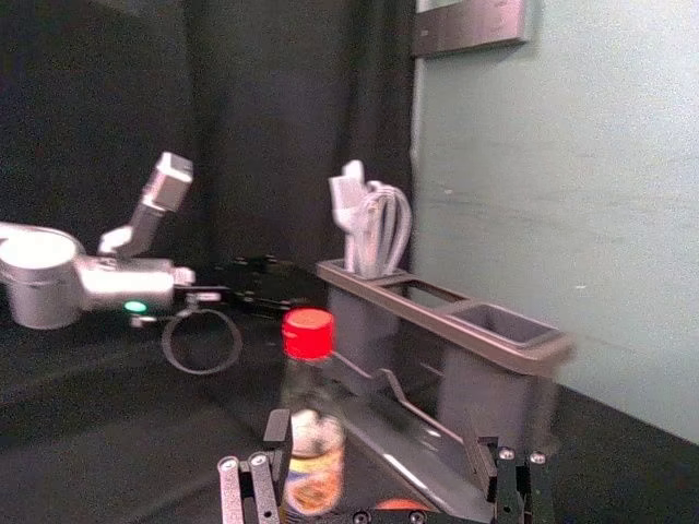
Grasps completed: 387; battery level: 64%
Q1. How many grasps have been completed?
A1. 387 grasps

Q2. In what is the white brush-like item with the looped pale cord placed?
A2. It is placed in one of the grey containers of the rack.

Q3. How far is the bottle near column 315, row 460 away from pixel column 640, row 59?
A3. 75.7cm.

Q4. Is the camera closer to pixel column 541, row 210 than to the bottle near column 315, row 460? Yes or no?
A4. No.

Q5. Is pixel column 594, row 200 further back in the scene than pixel column 258, row 72? Yes or no?
A5. No.

Q6. From the camera, how far is pixel column 438, row 210?
A6. 100.8cm.

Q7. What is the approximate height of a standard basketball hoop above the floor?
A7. A standard basketball hoop stands approximately 3.05 metres above the floor.

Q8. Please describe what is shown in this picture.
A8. A robotic gripper faces a bottle with a red cap on a dark surface, with a grey rack of containers behind it and a silver robotic arm to the left.

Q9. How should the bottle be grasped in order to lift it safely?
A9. Upright, gently around its body

